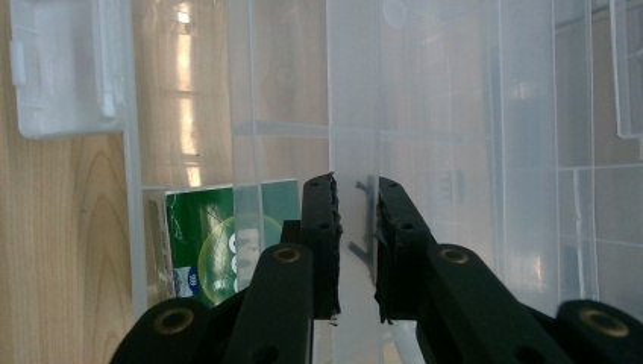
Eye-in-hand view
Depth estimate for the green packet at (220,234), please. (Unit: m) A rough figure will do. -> 0.17 m
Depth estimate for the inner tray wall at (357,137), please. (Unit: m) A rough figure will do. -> 0.10 m
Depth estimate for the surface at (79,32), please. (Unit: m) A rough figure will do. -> 0.15 m
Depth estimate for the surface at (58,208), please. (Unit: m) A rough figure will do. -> 0.20 m
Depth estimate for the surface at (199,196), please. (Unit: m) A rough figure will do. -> 0.17 m
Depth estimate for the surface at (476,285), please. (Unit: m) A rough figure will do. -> 0.06 m
